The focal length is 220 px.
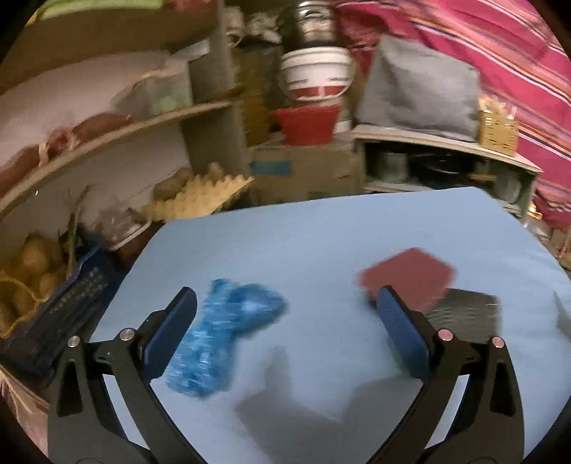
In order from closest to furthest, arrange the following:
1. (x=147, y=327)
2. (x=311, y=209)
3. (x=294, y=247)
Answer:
(x=147, y=327), (x=294, y=247), (x=311, y=209)

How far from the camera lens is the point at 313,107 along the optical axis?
0.601m

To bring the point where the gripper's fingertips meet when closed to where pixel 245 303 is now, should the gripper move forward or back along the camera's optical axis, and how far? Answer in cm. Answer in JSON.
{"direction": "forward", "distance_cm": 6.1}

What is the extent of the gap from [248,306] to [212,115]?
26.07 inches

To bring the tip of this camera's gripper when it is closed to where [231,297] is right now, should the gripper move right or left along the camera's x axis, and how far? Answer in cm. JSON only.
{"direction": "left", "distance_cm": 4.8}

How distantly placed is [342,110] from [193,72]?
0.585 m

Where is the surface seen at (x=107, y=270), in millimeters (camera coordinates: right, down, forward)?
(-348, 84, 320)

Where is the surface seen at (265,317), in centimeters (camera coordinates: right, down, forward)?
(-1.9, 8.6, 19.9)

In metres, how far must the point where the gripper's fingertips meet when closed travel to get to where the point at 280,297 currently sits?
0.094

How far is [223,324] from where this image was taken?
17.4 centimetres

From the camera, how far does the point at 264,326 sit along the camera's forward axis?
0.662ft

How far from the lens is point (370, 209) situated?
0.346 meters

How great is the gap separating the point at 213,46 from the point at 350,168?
57.8 cm

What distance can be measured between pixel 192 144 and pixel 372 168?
2.269 feet

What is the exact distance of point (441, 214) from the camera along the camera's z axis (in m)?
0.309

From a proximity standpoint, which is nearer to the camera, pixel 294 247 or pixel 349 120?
pixel 294 247

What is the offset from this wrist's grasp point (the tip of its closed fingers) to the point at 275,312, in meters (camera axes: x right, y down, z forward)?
(-0.010, 0.049, 0.078)

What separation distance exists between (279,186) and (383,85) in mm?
562

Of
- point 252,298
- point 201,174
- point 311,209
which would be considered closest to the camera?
point 252,298

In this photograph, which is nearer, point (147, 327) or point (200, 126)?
point (147, 327)

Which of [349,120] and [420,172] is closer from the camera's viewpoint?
[420,172]

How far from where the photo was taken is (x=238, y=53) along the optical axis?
2.036 ft

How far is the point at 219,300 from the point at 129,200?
1.955ft

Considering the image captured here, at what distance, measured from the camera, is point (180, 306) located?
87 millimetres

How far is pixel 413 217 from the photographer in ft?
1.021

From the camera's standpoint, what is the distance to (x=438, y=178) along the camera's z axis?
0.656 m

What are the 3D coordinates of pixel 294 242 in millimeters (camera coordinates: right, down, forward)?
(12, 20, 304)
